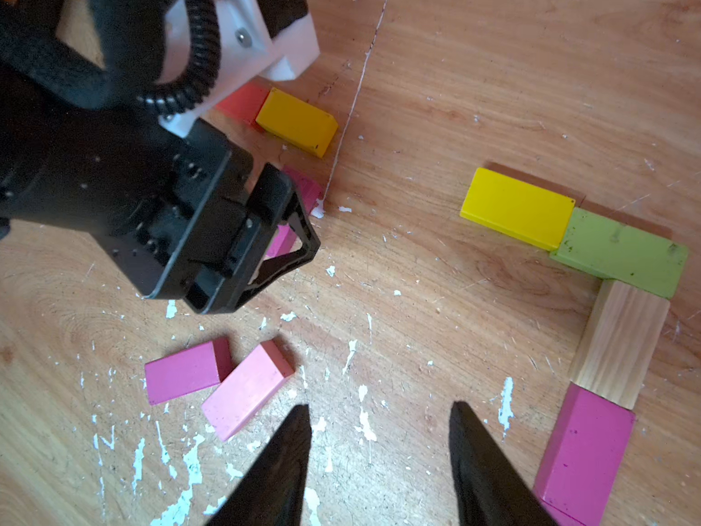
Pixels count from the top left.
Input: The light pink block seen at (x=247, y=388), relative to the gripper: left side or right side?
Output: Left
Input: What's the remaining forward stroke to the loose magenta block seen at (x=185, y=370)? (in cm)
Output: 10.0 cm
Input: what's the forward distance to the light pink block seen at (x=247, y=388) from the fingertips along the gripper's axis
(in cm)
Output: 8.8 cm
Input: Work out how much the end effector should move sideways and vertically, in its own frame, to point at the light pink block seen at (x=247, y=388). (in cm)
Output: 9.6 cm to the left, 9.1 cm down
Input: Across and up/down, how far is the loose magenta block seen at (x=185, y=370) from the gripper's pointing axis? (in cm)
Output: 14.6 cm to the left, 8.8 cm down
